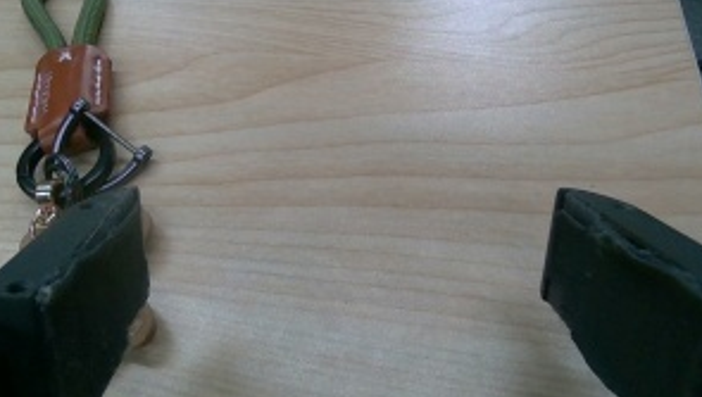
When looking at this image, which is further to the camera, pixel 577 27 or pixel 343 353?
pixel 577 27

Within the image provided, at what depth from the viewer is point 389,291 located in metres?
0.119

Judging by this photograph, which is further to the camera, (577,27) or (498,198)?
(577,27)

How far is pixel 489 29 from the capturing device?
16.7 centimetres

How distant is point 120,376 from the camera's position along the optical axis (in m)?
0.110

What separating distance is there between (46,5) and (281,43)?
10.3 centimetres

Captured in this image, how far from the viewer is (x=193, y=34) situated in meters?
0.176

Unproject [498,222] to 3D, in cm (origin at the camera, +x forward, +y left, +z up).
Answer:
(12.8, -3.5, -0.6)

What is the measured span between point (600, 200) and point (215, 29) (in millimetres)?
138

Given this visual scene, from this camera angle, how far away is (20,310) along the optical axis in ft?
0.192

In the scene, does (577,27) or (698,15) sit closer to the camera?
(577,27)

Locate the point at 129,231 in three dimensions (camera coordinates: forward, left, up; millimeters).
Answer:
(84, 37, -6)

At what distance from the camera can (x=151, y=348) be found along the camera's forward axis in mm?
113

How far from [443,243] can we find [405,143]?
0.104ft

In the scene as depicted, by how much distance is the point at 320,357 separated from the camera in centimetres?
11.1

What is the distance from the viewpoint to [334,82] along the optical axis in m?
0.158

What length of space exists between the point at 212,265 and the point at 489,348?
65 mm

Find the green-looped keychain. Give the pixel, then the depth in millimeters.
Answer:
[63,70], 150 millimeters
